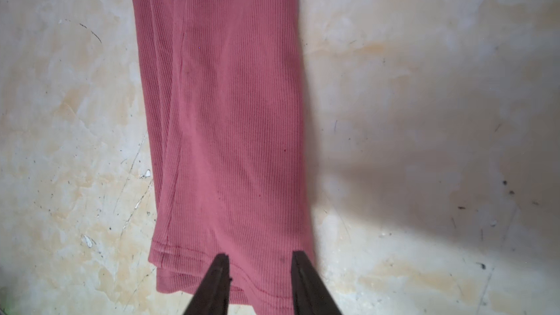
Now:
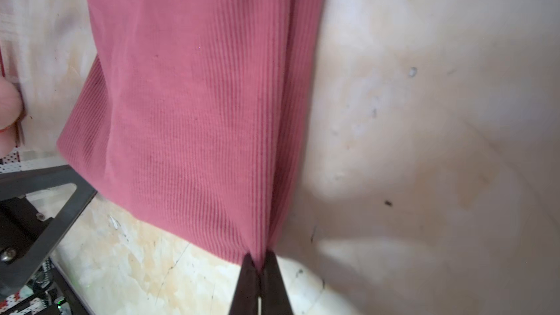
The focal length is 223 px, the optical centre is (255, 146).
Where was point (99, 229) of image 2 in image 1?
[67, 249]
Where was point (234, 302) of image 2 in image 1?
moved
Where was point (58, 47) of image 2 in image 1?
[53, 85]
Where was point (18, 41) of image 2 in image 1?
out of view
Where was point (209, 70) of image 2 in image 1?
[204, 145]
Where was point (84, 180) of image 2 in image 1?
moved
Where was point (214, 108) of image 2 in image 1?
[204, 165]
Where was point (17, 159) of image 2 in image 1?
out of view
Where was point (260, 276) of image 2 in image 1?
on the gripper
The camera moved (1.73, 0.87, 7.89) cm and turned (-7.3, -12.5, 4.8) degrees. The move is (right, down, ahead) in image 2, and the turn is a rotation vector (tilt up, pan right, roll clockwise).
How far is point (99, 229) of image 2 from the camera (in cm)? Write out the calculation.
Same point in image 1: (67, 249)
Lens distortion: small, but non-square pixels can throw off triangulation
Estimated depth ≈ 24.3 cm
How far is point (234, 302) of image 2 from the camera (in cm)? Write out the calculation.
Same point in image 1: it moved, so can't triangulate
Estimated depth ≈ 7.1 cm
